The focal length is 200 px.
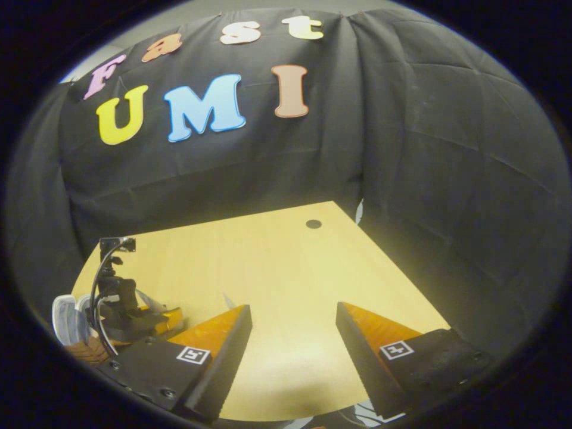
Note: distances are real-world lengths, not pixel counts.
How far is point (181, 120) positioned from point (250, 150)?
36.0 centimetres

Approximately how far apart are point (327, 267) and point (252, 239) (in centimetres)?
26.3

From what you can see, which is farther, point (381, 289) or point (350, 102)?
point (350, 102)

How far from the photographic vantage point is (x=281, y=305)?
1.240 feet

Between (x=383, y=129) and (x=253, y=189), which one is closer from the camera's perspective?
(x=383, y=129)

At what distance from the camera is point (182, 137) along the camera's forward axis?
682 mm

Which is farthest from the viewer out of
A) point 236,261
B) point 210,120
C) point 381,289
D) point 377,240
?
point 377,240

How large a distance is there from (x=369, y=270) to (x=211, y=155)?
764 millimetres

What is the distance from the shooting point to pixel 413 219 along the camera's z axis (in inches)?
25.32

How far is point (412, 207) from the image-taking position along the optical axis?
0.638m

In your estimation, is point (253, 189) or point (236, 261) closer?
point (236, 261)

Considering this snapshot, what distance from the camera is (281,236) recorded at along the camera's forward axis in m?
0.605

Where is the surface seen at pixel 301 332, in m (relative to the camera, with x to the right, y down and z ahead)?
(0.028, 0.265, 0.312)

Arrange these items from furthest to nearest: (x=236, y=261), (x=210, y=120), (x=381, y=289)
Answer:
(x=210, y=120), (x=236, y=261), (x=381, y=289)

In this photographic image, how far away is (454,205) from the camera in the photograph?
1.497ft

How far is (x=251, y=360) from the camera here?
0.257 metres

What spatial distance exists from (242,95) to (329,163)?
526 mm

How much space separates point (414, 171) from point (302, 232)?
49.9 centimetres

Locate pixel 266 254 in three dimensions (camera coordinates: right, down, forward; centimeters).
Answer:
(-5.7, 12.8, 53.5)

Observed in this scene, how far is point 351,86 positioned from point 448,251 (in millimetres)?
878

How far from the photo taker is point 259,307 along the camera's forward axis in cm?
37.8

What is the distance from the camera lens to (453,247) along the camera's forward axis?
0.481 meters

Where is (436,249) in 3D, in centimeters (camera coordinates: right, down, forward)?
(57.5, 15.0, 55.5)
